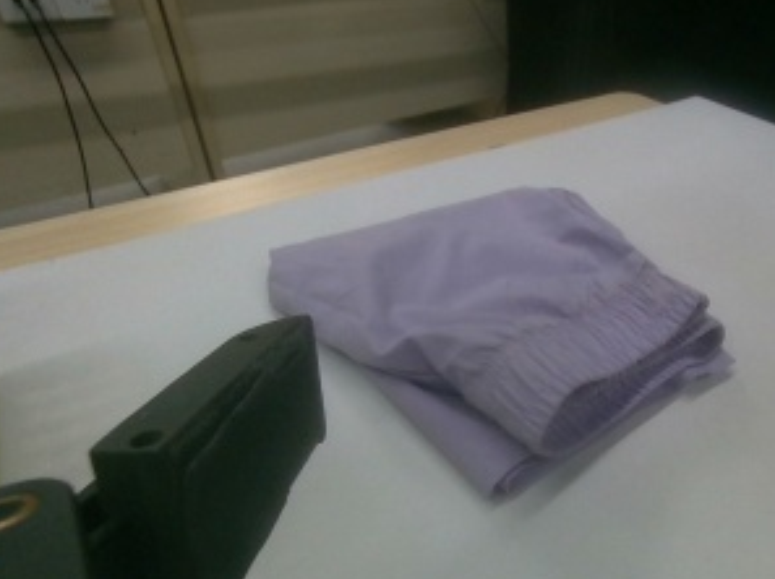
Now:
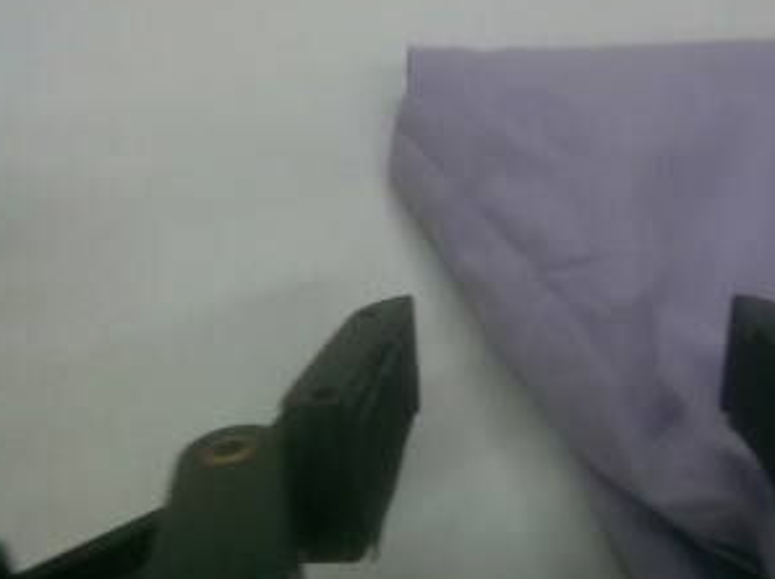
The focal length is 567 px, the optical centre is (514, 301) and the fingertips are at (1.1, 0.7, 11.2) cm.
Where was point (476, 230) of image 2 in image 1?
[305, 302]
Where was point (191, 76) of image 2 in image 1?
[167, 288]
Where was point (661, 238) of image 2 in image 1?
[391, 275]
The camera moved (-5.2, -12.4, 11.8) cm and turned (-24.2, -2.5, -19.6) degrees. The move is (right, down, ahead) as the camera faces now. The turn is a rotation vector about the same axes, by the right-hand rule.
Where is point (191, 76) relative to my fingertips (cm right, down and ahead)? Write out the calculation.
In image 1: (167, 288)
Lens distortion: small
With the camera's turn undone = (167, 288) rotated by (24.2, 2.5, 19.6) degrees = (221, -95)
Shift in y = -95 − 76 = -171 px
Pixels from centre = -95 − 301 = -396 px
Depth = (focal length × move down − pixels from centre × move ahead) ÷ shift = (567 × (-12.4) − (-396) × 11.8) ÷ (-171) = (-7030.8 − (-4672.8)) ÷ (-171) = -2358 ÷ (-171) = 13.8 cm
Right of the camera = (x − centre x) × depth ÷ focal length = (191 − 514) × 13.8 ÷ 567 = -7.9 cm
Down from the camera = (y − centre y) × depth ÷ focal length = (76 − 301) × 13.8 ÷ 567 = -5.5 cm
From the fingertips = (right, down, depth) − fingertips = (-7.9, -5.5, 13.8) − (1.1, 0.7, 11.2) = (-9.0, -6.2, 2.6) cm
Would closing now pinch that exact spot? no
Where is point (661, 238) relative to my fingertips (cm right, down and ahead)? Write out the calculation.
In image 1: (391, 275)
Lens distortion: small
With the camera's turn undone = (391, 275) rotated by (24.2, 2.5, 19.6) degrees = (464, -23)
Shift in y = -23 − 238 = -261 px
Pixels from centre = -23 − 301 = -324 px
Depth = (focal length × move down − pixels from centre × move ahead) ÷ shift = (567 × (-12.4) − (-324) × 11.8) ÷ (-261) = (-7030.8 − (-3823.2)) ÷ (-261) = -3207.6 ÷ (-261) = 12.3 cm
Right of the camera = (x − centre x) × depth ÷ focal length = (661 − 514) × 12.3 ÷ 567 = 3.2 cm
Down from the camera = (y − centre y) × depth ÷ focal length = (238 − 301) × 12.3 ÷ 567 = -1.4 cm
From the fingertips = (right, down, depth) − fingertips = (3.2, -1.4, 12.3) − (1.1, 0.7, 11.2) = (2.1, -2.1, 1.1) cm
Would closing now pinch that exact spot? no
